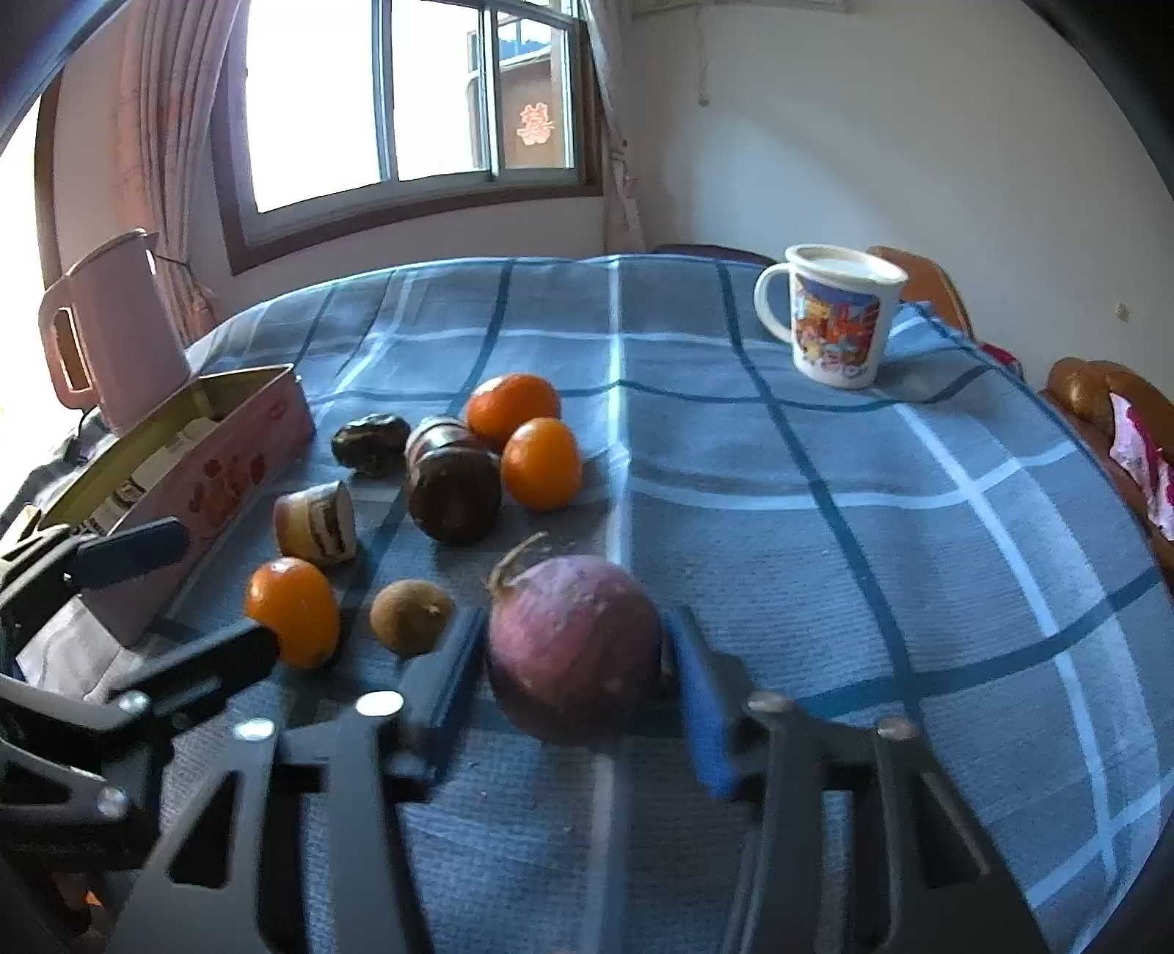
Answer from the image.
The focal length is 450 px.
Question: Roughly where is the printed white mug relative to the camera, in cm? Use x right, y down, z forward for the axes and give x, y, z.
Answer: [18.7, -14.3, 24.2]

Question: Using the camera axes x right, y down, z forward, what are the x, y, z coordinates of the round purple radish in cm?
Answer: [0.0, 2.7, 9.6]

